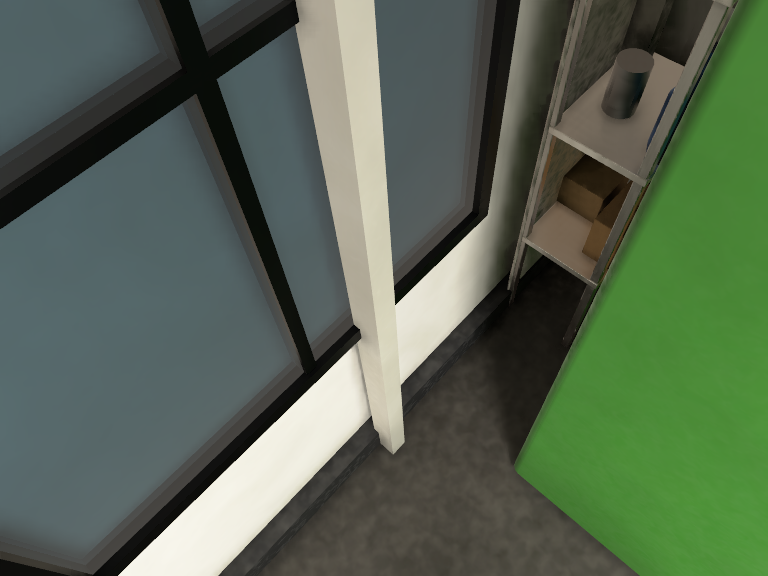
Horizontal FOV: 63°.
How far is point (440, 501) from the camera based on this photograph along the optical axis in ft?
6.965

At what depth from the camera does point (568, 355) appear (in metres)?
1.362

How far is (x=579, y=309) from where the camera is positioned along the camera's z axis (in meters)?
2.139

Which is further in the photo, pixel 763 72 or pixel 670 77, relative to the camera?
pixel 670 77

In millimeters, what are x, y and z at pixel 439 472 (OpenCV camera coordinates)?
(191, 634, 2172)

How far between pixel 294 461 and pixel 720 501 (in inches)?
43.28

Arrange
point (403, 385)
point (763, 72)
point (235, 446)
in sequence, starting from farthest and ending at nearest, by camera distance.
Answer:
point (403, 385) → point (235, 446) → point (763, 72)

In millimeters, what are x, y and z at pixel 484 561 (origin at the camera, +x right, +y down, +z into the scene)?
(322, 876, 2022)

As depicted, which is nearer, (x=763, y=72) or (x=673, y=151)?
(x=763, y=72)

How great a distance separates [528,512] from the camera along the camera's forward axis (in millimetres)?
2091

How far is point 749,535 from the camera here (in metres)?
1.308

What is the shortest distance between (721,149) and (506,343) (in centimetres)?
170.4

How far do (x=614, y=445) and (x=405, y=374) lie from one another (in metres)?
0.851

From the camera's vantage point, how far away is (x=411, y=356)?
211.0 cm

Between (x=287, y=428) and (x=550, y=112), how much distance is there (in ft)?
3.477

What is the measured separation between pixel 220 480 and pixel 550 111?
122.9 cm

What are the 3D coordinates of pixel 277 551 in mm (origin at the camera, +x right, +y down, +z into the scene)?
(-345, 854, 2046)

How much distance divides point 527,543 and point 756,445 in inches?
44.20

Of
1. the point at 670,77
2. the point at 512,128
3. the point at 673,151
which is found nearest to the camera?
the point at 673,151

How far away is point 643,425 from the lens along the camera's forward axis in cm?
131.2

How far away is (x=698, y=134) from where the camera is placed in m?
0.752

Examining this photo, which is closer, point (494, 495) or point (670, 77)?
point (670, 77)

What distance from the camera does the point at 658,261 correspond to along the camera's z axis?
94.8 cm
